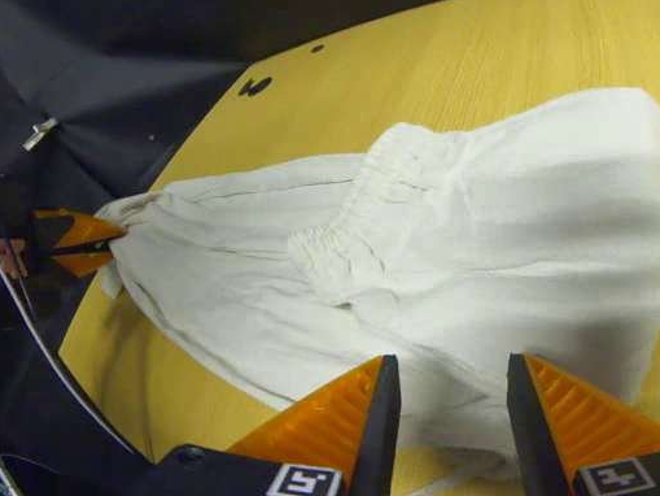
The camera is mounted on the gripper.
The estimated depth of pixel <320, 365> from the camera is 26.5 centimeters.
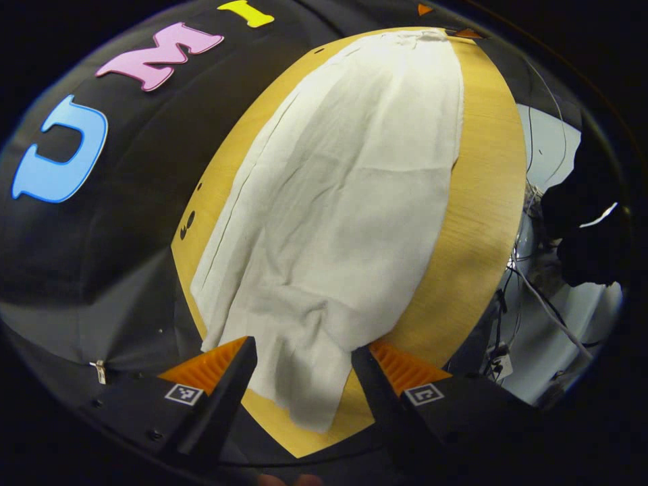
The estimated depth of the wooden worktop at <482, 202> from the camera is 11.4 centimeters.
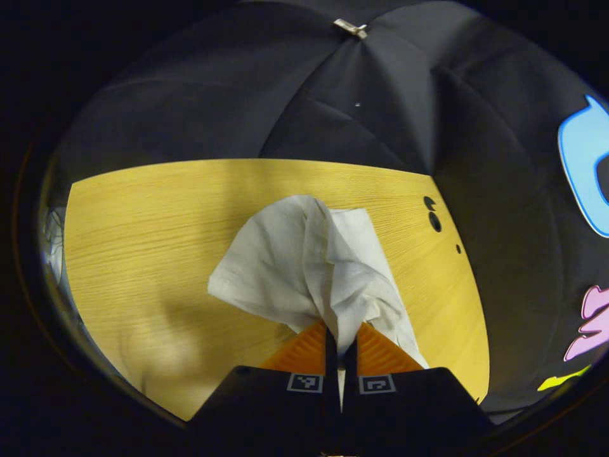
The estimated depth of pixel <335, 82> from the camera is 38.8 centimeters.
